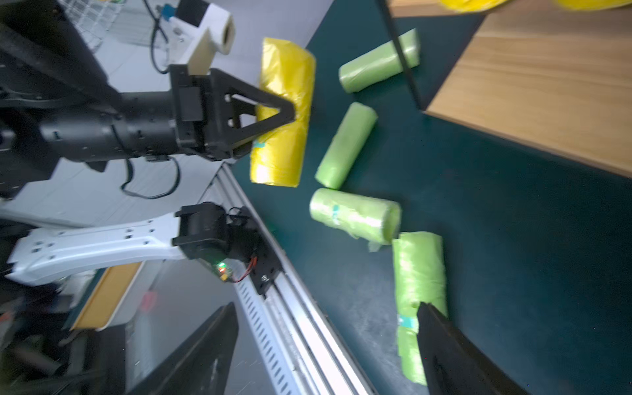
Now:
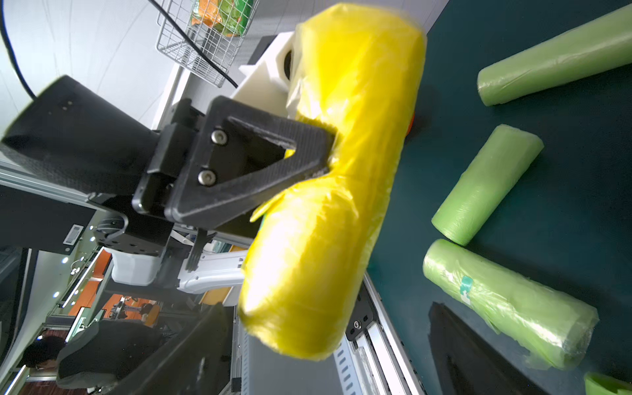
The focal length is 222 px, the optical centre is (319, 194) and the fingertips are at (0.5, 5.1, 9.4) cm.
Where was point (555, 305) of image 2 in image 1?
[378, 204]
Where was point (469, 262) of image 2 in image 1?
[337, 196]
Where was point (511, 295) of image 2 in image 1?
[358, 206]
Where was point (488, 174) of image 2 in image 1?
[348, 137]
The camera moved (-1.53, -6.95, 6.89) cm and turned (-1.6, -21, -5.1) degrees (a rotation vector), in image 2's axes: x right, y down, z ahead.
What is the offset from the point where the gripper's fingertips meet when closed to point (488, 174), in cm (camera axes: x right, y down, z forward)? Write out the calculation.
Match in image 1: (348, 137)
Lens distortion: small, but non-square pixels can throw off triangulation
Depth ~ 26.4 cm
Right of the camera ~ 20.2 cm
Down from the camera ~ -2.2 cm
From the fingertips = (right, down, depth) - fingertips = (20.2, -2.2, 26.4) - (0.5, 5.1, 9.4) = (19.7, -7.3, 17.0) cm
Between the fingers? no
